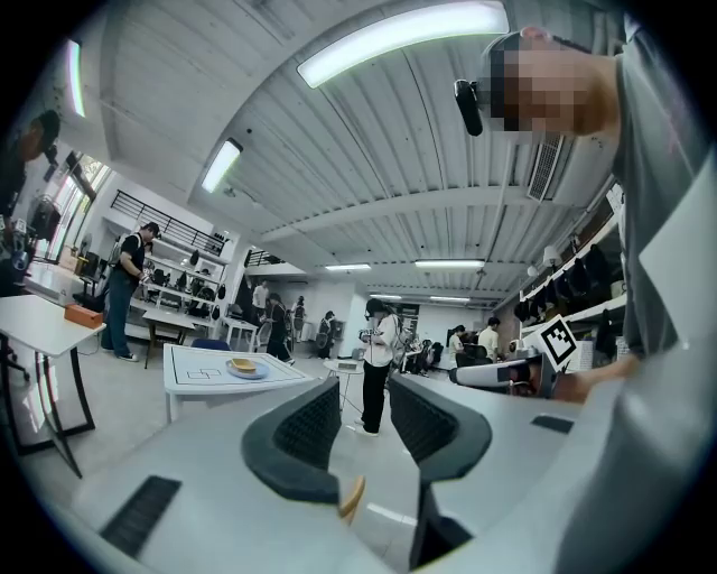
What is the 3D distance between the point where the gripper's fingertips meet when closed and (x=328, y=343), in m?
5.342

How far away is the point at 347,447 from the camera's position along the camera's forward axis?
1.246m

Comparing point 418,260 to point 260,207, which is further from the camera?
point 418,260

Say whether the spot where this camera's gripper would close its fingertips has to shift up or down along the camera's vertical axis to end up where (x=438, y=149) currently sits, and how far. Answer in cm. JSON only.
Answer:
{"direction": "up", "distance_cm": 143.0}

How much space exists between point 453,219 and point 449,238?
48.7 centimetres

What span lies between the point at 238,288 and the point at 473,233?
6.598 metres

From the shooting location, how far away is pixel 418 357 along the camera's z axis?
15.003 ft

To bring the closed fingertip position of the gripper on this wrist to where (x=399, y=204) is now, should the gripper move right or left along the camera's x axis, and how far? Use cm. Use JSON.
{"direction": "right", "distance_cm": 48.8}

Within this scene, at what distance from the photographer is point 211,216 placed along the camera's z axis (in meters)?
2.749

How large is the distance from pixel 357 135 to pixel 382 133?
0.237 metres

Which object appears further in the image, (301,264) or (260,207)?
(301,264)

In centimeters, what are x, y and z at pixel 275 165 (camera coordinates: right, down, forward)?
(-109.7, -161.7, 175.0)

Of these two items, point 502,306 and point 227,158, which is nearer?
point 227,158

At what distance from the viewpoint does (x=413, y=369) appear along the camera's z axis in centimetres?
449.5

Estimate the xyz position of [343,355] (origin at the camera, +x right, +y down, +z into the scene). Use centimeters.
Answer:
(-57.1, 215.9, 542.0)

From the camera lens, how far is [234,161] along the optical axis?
1646 mm

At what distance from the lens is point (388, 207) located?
2.083 meters

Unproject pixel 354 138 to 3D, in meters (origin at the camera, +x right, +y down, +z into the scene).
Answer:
(-0.059, -1.510, 1.343)

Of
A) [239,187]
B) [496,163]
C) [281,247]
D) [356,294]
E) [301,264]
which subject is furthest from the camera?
[356,294]

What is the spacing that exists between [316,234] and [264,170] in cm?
166.0

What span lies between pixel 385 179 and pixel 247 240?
3382mm

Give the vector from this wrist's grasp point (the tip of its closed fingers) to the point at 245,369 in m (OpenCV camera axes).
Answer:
(-0.583, 0.340, 0.604)

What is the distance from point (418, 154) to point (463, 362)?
99.48 inches

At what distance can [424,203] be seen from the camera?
1.864 m

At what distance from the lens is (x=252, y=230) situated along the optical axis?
353.7cm

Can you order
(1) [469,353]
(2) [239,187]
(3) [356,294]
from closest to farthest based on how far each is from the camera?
(1) [469,353] → (2) [239,187] → (3) [356,294]

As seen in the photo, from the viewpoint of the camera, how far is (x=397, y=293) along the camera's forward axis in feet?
17.641
